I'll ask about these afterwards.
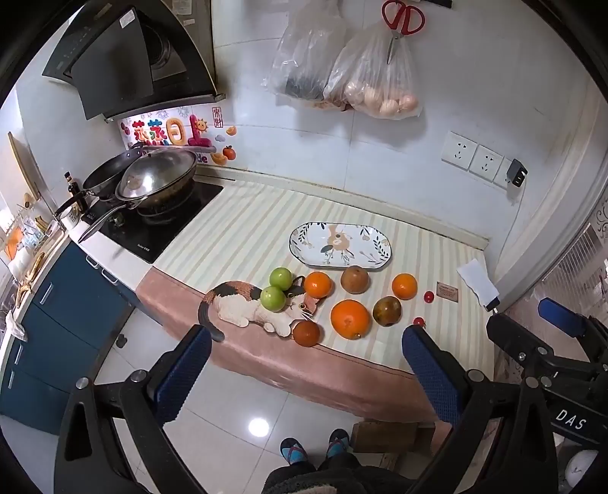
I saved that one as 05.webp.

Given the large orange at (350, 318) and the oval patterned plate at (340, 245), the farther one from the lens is the oval patterned plate.
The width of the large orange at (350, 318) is 77 mm.
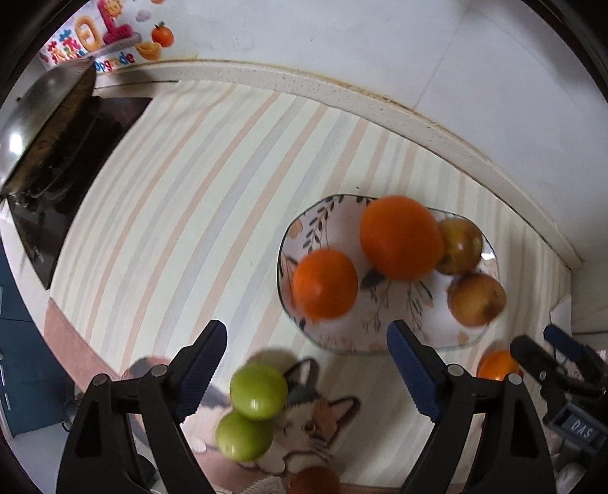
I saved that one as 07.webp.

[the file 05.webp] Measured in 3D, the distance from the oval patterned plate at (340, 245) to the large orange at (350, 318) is 252 mm.
